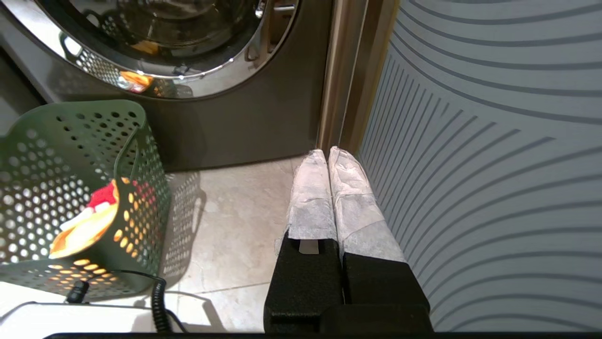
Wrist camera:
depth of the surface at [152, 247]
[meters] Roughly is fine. about 0.69 m
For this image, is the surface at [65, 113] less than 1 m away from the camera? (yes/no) yes
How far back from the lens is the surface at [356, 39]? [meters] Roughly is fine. about 0.26 m
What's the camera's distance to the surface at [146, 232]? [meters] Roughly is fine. about 0.66 m
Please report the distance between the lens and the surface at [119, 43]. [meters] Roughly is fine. about 0.63 m
